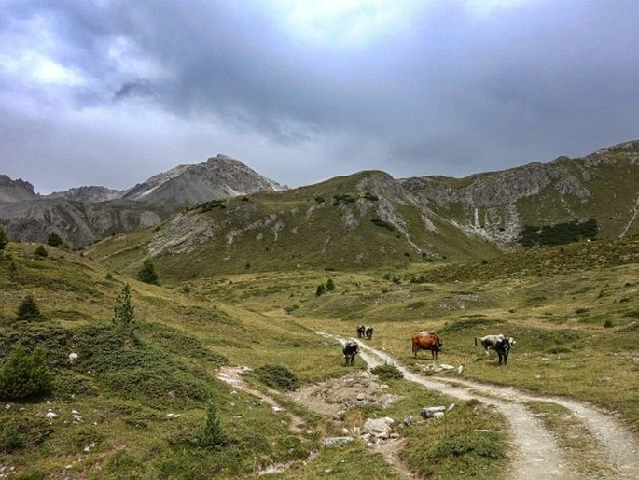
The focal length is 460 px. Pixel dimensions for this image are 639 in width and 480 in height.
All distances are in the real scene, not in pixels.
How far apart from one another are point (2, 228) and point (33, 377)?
33.3m

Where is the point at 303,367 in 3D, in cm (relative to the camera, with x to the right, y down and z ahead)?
(-108, 871, 3131)

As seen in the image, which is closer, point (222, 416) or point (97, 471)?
point (97, 471)

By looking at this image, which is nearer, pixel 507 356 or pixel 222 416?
pixel 222 416

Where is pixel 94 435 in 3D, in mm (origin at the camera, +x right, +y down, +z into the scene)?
(-7679, 6676, 15641)

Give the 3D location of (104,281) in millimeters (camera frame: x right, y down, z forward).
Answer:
(-20957, 4037, 44531)

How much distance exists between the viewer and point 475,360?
1281 inches

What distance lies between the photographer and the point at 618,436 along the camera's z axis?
539 inches

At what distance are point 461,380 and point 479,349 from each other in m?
12.6

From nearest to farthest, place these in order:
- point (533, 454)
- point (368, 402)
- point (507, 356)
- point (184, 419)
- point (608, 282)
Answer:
point (533, 454) → point (184, 419) → point (368, 402) → point (507, 356) → point (608, 282)

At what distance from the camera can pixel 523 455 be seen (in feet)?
42.0

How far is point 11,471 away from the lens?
1345 cm

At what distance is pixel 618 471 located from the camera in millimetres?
11156

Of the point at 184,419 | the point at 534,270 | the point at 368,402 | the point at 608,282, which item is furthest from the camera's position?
the point at 534,270

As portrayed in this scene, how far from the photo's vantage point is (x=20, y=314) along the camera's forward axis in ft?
84.6

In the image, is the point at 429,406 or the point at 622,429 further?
the point at 429,406

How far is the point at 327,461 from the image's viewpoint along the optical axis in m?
14.4

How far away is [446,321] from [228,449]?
1640 inches

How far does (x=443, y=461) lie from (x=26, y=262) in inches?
1587

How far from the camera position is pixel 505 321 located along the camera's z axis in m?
43.1

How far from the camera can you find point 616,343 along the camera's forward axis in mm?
33000

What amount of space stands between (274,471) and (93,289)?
3026cm

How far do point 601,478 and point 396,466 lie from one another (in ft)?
17.0
